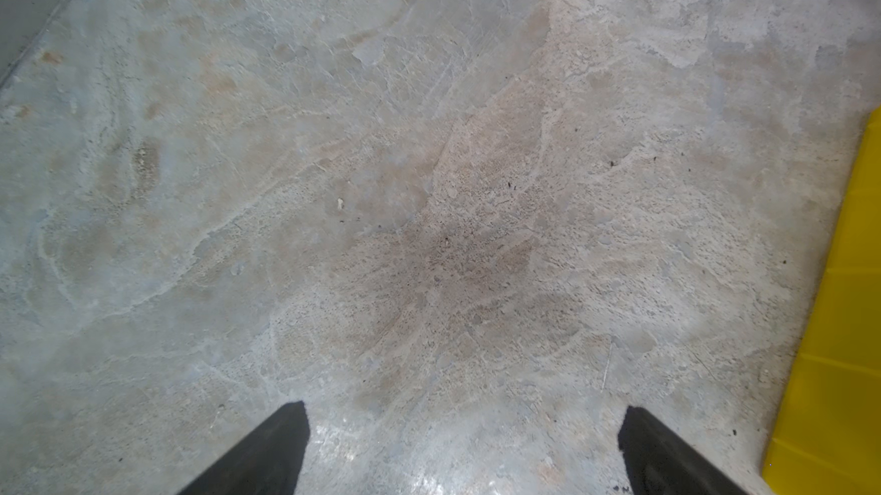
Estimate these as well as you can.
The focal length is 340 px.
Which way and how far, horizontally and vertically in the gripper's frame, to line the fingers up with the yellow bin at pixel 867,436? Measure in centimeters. 16.3 centimeters right / 4.8 centimeters down.
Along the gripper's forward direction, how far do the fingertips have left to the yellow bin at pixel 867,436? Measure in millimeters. About 22 millimeters.
